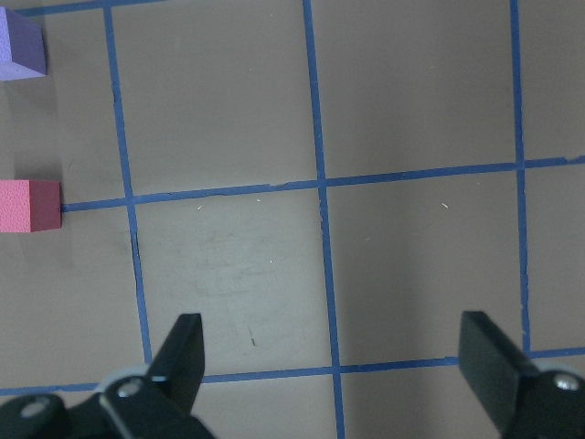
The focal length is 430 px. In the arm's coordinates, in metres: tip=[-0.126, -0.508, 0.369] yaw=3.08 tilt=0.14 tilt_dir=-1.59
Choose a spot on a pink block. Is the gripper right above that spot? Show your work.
Pink block: pixel (29, 201)
Where the gripper would land: (318, 229)
Gap right in the picture ≈ -0.323 m
Gap up in the picture ≈ 0.040 m
Picture right, in the arm's axes = (cos(yaw), sin(yaw)) = (cos(3.08), sin(3.08)) = (-0.998, 0.062)
Picture up, in the arm's axes = (-sin(yaw), cos(yaw)) = (-0.062, -0.998)
Move = gap right · picture right + gap up · picture up = -0.323 · (-0.998, 0.062) + 0.040 · (-0.062, -0.998) = (0.320, -0.060) m
Target = tip + move = (-0.126, -0.508) + (0.320, -0.060) = (0.194, -0.568) m
Length of the move = √(0.320² + (-0.060)²) = 0.326 m
Lined up (within 0.02 m)? 0.326 ≥ 0.02, so no
